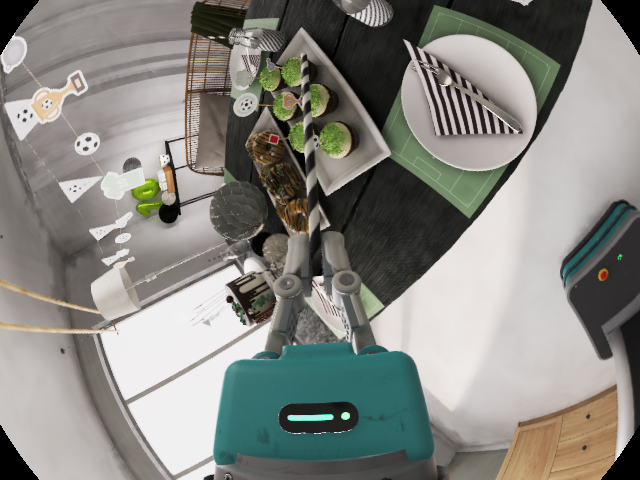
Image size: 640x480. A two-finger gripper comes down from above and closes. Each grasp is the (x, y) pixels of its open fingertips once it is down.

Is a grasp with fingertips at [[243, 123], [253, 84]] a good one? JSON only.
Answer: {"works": true}

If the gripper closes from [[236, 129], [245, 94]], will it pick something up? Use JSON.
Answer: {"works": false, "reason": "misses"}

